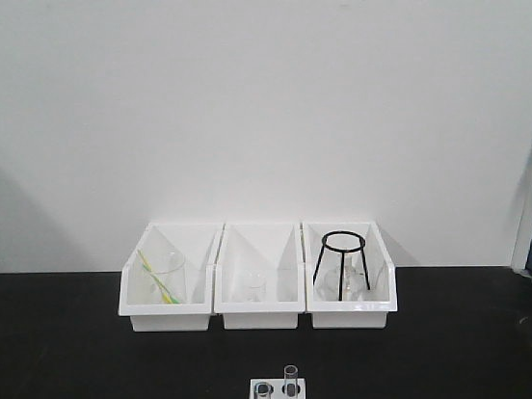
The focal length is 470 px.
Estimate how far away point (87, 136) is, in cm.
91.4
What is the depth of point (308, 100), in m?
0.89
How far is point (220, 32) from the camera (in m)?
0.84
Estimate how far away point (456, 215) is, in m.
1.00
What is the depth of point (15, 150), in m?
0.91
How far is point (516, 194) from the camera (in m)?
0.98
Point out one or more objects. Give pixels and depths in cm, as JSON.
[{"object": "small clear glass beaker", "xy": [251, 294], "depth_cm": 92.8}]
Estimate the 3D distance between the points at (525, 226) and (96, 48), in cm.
91.1
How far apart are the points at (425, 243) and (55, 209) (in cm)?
77.6
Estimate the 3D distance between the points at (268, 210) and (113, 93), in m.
0.37
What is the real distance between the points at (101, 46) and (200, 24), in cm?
18.2
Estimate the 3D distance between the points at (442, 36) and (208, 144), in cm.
47.5
